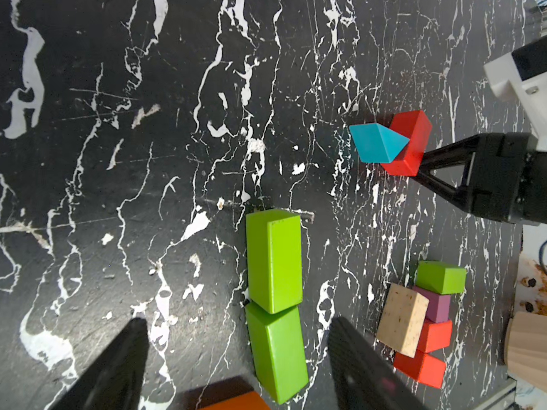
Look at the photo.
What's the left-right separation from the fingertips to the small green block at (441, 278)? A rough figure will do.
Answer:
231 mm right or so.
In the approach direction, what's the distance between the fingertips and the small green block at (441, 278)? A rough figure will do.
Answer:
172 mm.
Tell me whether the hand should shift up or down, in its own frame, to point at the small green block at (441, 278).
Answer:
Move down.
